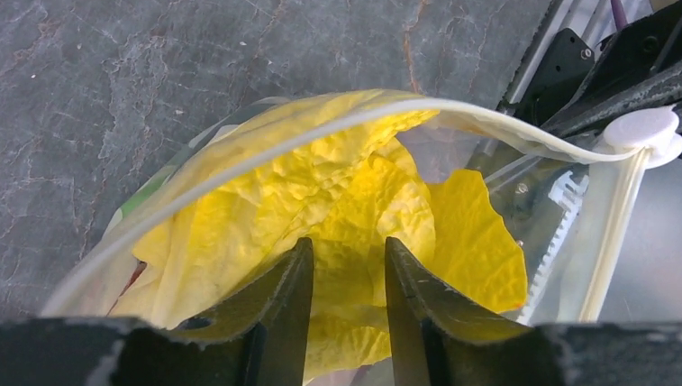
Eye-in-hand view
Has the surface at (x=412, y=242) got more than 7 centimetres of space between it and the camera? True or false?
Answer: true
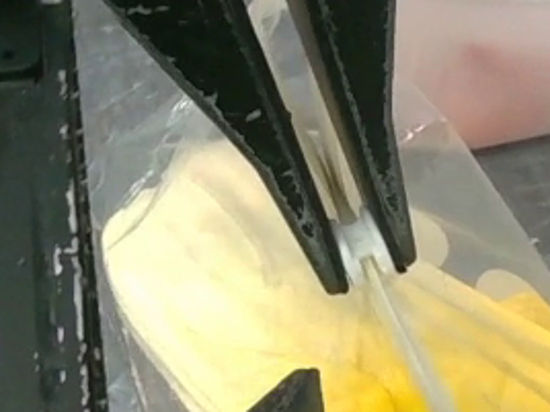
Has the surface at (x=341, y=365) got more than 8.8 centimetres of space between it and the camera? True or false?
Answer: true
